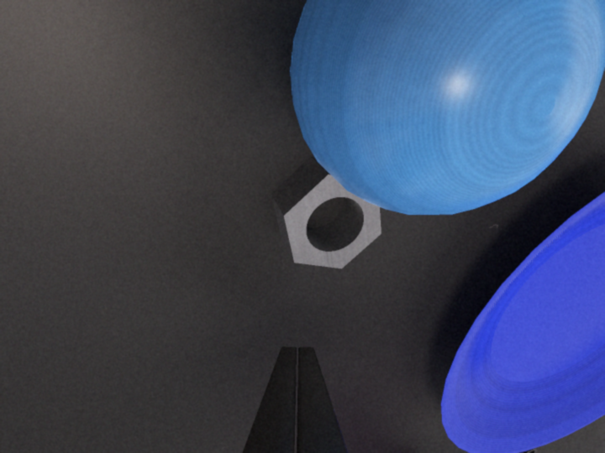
The front-to-back separation from the ball at column 444, row 94 back to the plate at column 535, row 347 is 0.17 m.
The direct distance between the plate at column 535, row 347 and pixel column 213, row 327 works out to 0.20 m.
The estimated depth of the nut at column 328, row 236 from the camera is 0.14 m.
Comparing how far pixel column 507, row 273 and pixel column 530, row 185 are from the camera, the farther is pixel column 507, row 273.
The distance between the lens and pixel column 213, row 327 is 0.15 m.
The range from the camera to pixel column 456, row 359 is 0.17 m.
